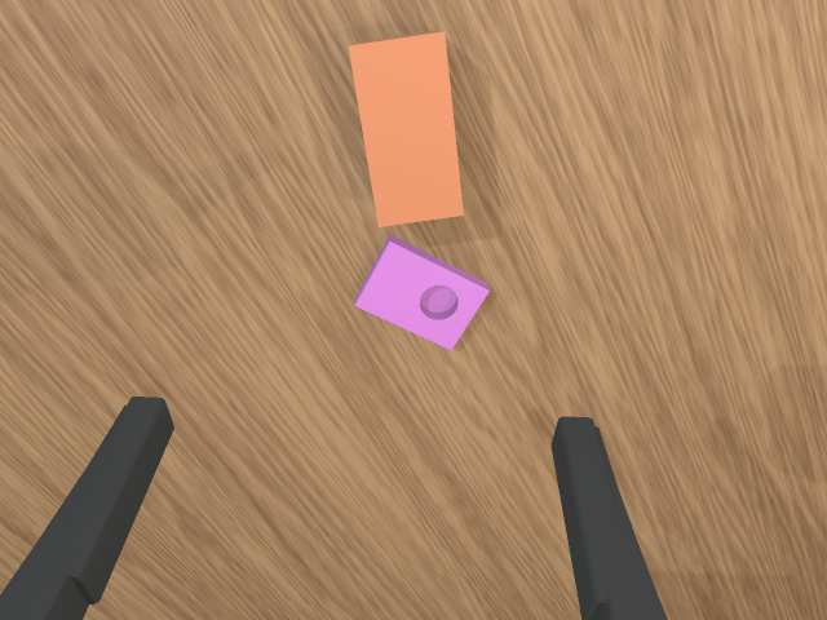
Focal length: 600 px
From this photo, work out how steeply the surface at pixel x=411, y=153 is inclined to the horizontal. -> 0°
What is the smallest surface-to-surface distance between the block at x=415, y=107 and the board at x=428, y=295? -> 0.019 meters
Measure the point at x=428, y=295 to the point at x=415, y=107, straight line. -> 0.117 meters
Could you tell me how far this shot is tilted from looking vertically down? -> 26°
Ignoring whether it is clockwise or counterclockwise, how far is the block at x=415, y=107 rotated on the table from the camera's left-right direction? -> 82°
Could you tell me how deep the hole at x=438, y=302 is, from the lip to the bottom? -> 0.010 meters
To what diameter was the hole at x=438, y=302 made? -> 0.022 meters
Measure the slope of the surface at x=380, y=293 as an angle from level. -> 0°
